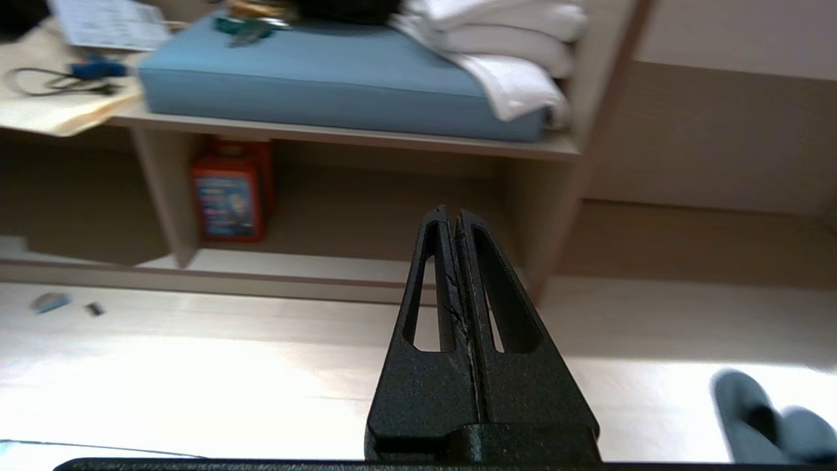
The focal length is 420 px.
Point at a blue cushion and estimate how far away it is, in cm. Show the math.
Pixel: (332, 74)
Edge pixels: (144, 59), (479, 85)
Apparent size = √((479 − 144)² + (85 − 59)²) = 336 px
Actual size ≈ 56.7 cm
Depth = focal length × actual size ÷ apparent size = 420 × 56.7 ÷ 336 = 70.9 cm
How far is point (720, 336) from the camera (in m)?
1.025
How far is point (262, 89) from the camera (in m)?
0.703
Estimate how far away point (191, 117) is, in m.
0.726
